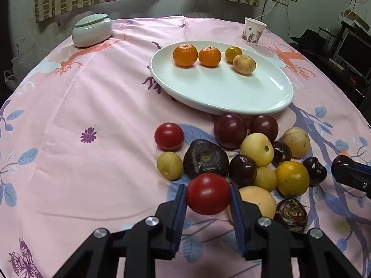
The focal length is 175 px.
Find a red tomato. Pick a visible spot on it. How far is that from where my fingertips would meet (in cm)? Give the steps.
Where the fingertips would meet: pixel (207, 189), depth ≈ 13.1 cm
Red tomato: pixel (207, 193), depth ≈ 10.7 cm
Ahead = object depth - fingertip depth = 10.7 - 13.1 = -2.4 cm
Right of the fingertips ≈ 0.1 cm
Down from the fingertips ≈ -0.4 cm
Distance = sqrt(ahead^2 + right^2 + down^2) = sqrt((-2.4)^2 + 0.1^2 + (-0.4)^2) = 2.4 cm
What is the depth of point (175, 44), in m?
0.32
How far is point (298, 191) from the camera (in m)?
0.16
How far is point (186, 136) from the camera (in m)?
0.21
